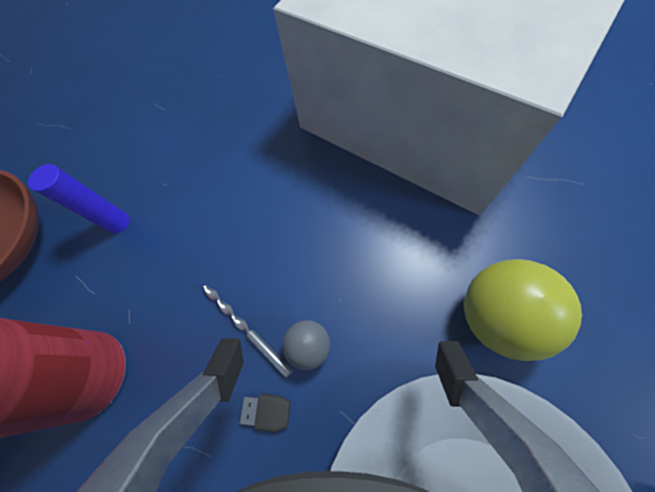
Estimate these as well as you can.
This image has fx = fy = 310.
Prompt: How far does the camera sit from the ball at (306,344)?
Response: 0.170 metres

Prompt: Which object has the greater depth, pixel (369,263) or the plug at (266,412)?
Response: pixel (369,263)

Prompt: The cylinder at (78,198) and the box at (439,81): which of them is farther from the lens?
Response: the cylinder

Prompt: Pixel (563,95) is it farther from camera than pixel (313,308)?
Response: no

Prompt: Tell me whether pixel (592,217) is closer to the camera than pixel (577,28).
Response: no

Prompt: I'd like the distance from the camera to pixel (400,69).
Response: 0.158 metres

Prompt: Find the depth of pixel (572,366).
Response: 0.180 metres

